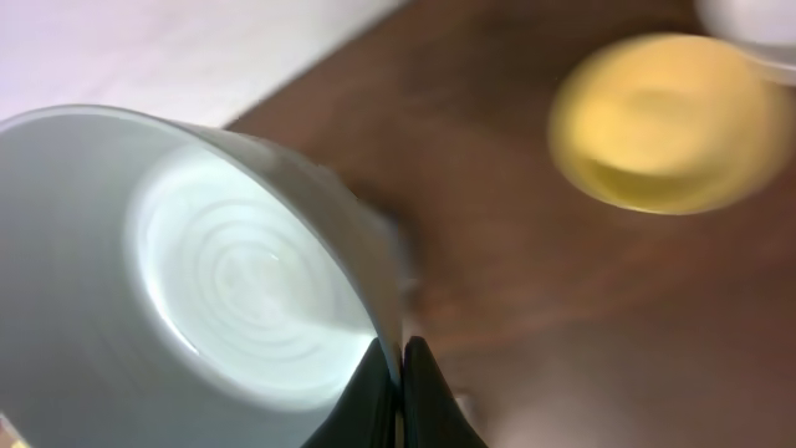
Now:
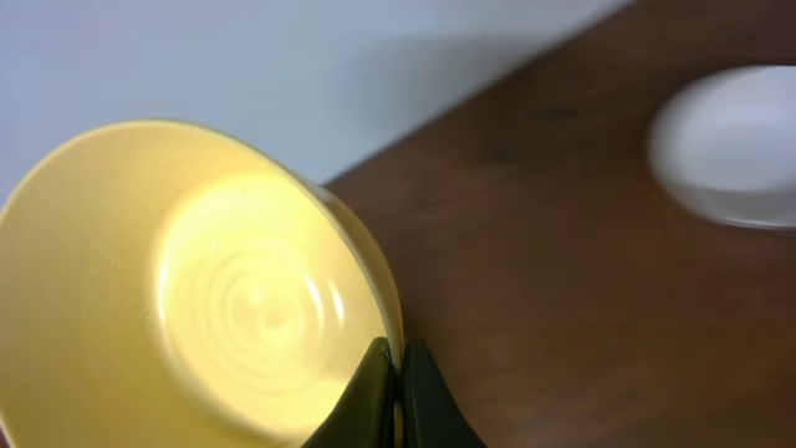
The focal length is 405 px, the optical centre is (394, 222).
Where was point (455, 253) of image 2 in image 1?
[454, 133]
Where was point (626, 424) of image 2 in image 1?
[633, 300]
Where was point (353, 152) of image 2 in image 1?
[335, 24]
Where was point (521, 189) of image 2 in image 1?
[530, 57]
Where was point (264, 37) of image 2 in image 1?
out of view
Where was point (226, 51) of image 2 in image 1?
out of view
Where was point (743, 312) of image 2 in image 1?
[772, 179]
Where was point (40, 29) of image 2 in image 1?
out of view
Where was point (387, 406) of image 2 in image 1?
on the gripper
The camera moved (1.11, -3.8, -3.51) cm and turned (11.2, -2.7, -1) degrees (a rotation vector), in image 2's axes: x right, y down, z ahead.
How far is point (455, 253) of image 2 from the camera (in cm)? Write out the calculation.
Same point in image 1: (454, 133)
Lens distortion: small
With the camera's turn undone = (454, 133) rotated by (-11.2, 2.7, 1) degrees = (473, 214)
Shift in y = 214 − 253 = -39 px
Pixels from centre = 214 − 222 = -8 px
Depth = (focal length × move down − pixels from centre × move ahead) / shift = (405 × (-3.8) − (-8) × (-3.51)) / (-39) = (-1539 − 28.08) / (-39) = -1567.08 / (-39) = 40.2 cm
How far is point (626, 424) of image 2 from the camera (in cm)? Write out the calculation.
Same point in image 1: (633, 300)
Lens distortion: small
With the camera's turn undone = (633, 300) rotated by (-11.2, 2.7, 1) degrees = (673, 395)
Shift in x = 673 − 626 = 47 px
Pixels from centre = 673 − 394 = 279 px
Depth = (focal length × move right − pixels from centre × move ahead) / shift = (405 × 1.11 − 279 × (-3.51)) / 47 = (449.55 − (-979.29)) / 47 = 1428.84 / 47 = 30.4 cm
